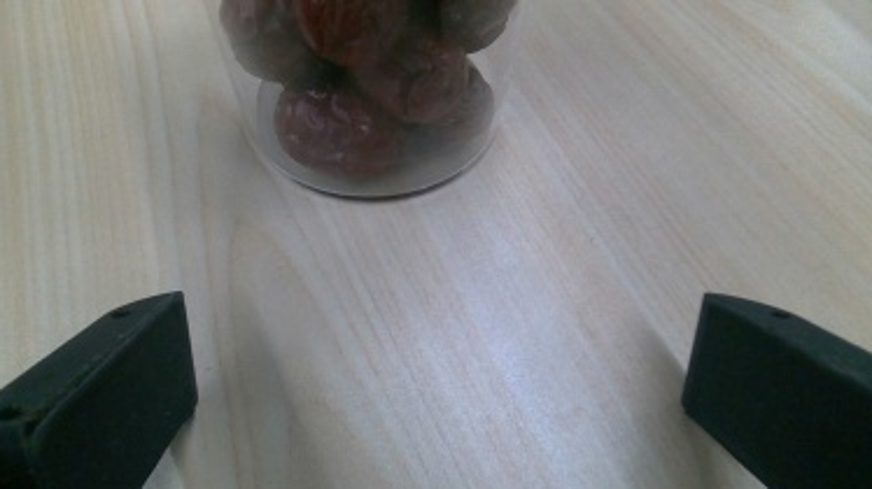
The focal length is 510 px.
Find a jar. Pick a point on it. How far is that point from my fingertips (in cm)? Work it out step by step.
Where the fingertips would meet: pixel (432, 317), depth ≈ 11.2 cm
Jar: pixel (371, 80), depth ≈ 9.3 cm
Ahead = object depth − fingertip depth = 9.3 − 11.2 = -1.9 cm
Right of the fingertips ≈ -1.3 cm
Down from the fingertips ≈ -4.5 cm
Straight-line distance = √(ahead² + right² + down²) = √((-1.9)² + (-1.3)² + (-4.5)²) = 5.1 cm
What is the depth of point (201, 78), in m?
0.135
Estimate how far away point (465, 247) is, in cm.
11.1
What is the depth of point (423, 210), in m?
0.116
